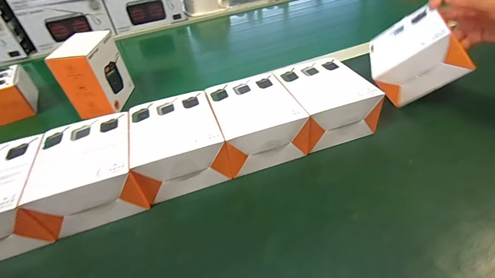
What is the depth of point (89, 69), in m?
0.423
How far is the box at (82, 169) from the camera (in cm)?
30.5
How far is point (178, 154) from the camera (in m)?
0.296
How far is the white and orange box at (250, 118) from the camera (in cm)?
34.4
